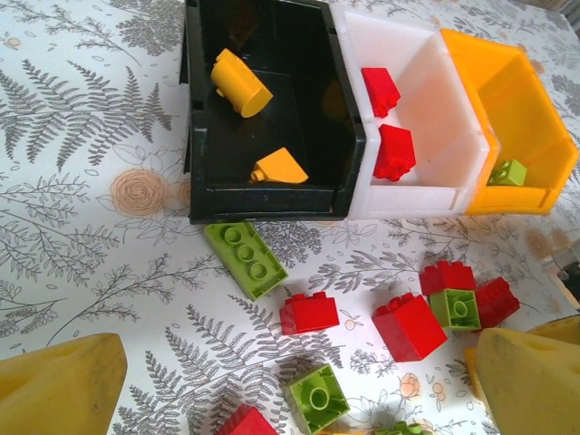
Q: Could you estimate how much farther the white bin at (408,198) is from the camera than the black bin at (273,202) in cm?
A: 4.1
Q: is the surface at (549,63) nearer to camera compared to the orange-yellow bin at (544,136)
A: Nope
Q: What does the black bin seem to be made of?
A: Plastic
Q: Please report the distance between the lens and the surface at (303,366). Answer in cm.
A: 25.1
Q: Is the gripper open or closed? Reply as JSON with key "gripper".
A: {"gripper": "open"}
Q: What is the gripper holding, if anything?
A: Nothing
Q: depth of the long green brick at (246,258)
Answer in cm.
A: 26.0
